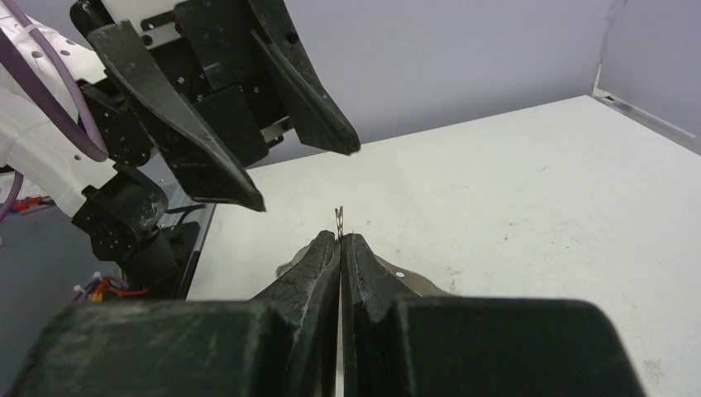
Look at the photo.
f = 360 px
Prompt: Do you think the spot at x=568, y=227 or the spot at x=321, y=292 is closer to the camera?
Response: The spot at x=321, y=292.

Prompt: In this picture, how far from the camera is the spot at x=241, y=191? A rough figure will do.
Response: 0.17 m.

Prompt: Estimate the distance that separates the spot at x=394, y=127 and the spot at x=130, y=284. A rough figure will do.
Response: 0.52 m.

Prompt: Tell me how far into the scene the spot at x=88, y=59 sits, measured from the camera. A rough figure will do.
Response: 0.31 m.

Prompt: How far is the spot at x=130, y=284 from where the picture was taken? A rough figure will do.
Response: 0.46 m.

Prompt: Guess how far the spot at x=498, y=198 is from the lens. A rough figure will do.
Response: 0.49 m.

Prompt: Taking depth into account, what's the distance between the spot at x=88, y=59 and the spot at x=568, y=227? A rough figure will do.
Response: 0.53 m.

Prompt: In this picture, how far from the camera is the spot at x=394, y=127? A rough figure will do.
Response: 0.72 m.

